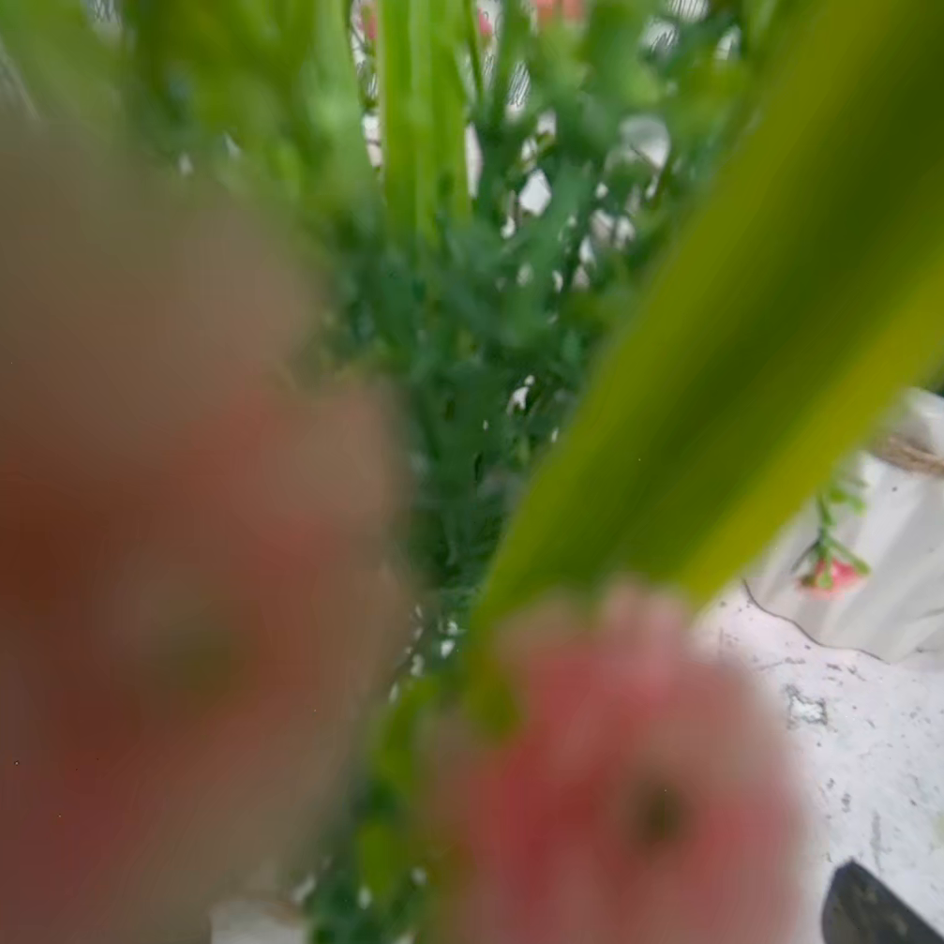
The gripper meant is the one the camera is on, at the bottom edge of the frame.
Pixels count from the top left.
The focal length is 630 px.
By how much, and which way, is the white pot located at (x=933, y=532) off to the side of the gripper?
Close to 9.9 centimeters right.
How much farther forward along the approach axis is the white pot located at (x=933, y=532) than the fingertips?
I'd say 7.3 centimeters.
